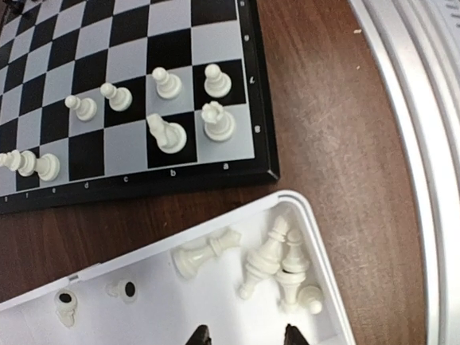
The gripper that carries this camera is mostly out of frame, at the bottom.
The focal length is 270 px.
Give the lateral move that would center the gripper on the board located at (67, 47).
=> left by 14.6 centimetres
Align with the white plastic tray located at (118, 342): left or right?
=> left
remaining end effector advance to the board located at (67, 47)?
=> 13.1 centimetres
In image space from the wrist cam, does the gripper go up or down toward the white plastic tray?
=> down
Given the gripper's current pointing direction, how far ahead of the fingertips is the white plastic tray?
=> 4.4 centimetres
